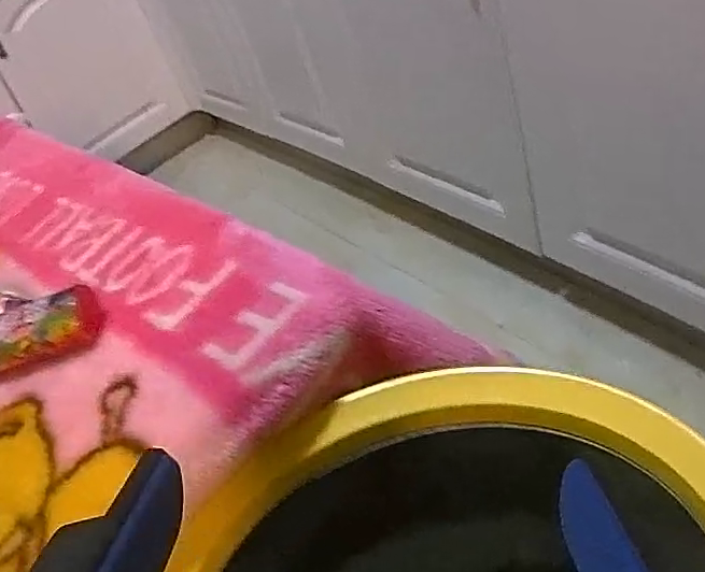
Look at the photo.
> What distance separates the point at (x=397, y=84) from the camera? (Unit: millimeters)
962 mm.
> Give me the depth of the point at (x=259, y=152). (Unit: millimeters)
1666 mm.
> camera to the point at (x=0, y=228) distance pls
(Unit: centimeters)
50.2 cm.
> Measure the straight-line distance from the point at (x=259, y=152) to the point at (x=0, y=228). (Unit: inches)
47.3 in.
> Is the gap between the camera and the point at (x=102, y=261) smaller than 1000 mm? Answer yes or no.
Yes.
